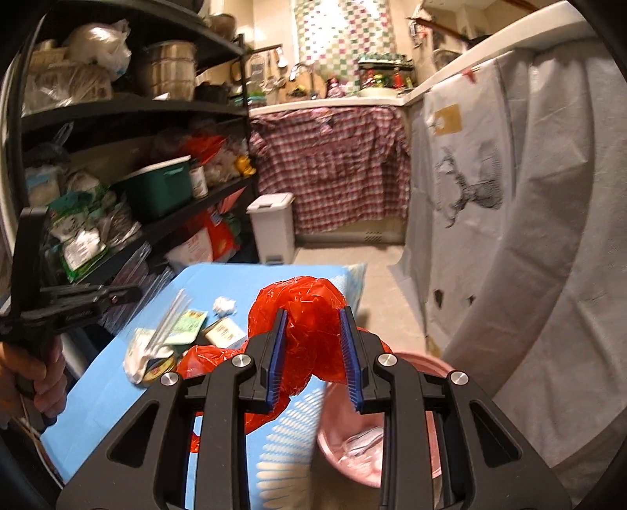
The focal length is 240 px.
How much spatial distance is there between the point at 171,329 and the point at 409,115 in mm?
1203

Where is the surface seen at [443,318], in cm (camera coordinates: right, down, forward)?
(34.3, 16.2, 55.4)

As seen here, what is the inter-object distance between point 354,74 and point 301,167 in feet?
3.173

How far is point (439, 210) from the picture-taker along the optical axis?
526mm

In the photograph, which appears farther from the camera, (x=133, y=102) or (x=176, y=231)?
(x=176, y=231)

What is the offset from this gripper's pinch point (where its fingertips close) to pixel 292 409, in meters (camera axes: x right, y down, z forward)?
(-0.029, 0.166, 0.144)

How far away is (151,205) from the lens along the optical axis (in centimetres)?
58.6

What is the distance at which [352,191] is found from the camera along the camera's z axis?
1.194 meters

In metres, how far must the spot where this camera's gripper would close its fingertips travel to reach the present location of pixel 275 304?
0.024

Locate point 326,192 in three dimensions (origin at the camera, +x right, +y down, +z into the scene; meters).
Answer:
(0.069, -0.338, 1.221)

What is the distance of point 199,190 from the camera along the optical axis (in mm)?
792

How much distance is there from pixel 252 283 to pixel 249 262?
2.084 ft

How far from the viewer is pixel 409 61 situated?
113.6cm

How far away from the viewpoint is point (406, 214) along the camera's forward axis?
1137 mm

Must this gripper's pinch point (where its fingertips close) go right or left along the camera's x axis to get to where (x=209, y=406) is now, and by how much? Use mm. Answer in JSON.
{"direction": "left", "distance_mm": 31}

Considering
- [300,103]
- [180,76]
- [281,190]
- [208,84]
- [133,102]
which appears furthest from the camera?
[281,190]

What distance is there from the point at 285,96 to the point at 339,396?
67.98 inches

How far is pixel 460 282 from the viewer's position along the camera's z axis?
1.524 ft

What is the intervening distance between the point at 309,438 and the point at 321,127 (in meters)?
1.205

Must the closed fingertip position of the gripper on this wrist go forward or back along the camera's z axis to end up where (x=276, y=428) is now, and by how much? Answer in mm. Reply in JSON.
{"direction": "forward", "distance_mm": 120}

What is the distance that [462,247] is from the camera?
17.41 inches

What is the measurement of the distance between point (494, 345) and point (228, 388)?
380 mm

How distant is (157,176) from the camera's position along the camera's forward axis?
56.8 cm

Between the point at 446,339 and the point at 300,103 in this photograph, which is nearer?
the point at 446,339

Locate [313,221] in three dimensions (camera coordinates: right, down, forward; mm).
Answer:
(2, -192, 1293)

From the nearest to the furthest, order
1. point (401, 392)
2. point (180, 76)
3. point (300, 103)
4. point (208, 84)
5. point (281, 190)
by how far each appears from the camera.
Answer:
point (401, 392) → point (180, 76) → point (208, 84) → point (300, 103) → point (281, 190)

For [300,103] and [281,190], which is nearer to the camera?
[300,103]
